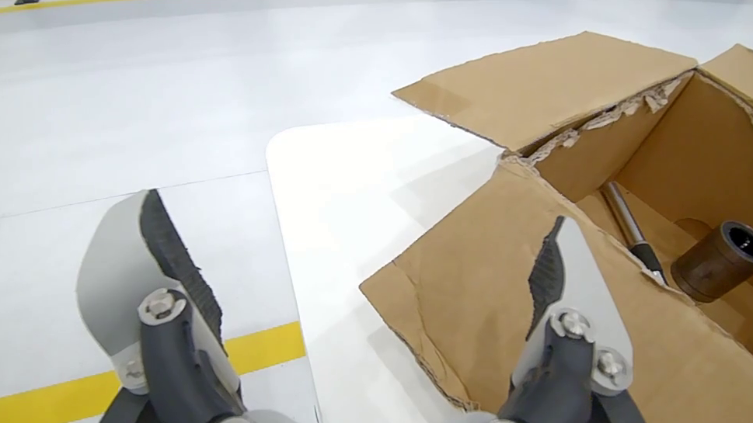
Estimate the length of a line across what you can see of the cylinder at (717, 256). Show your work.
Physical span ≈ 5.0 cm
Edges: (704, 237), (737, 284)
Span in pixels = √((737 - 704)² + (284 - 237)²) = 57 px
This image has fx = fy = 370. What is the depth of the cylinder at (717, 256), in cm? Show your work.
Depth = focal length · physical span / span in pixels = 370 · 5.0 / 57 = 32.5 cm
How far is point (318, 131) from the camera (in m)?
0.469
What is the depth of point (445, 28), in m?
2.264
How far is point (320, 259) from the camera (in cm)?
34.5
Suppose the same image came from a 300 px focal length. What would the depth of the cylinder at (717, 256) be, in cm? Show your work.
Depth = focal length · physical span / span in pixels = 300 · 5.0 / 57 = 26.3 cm
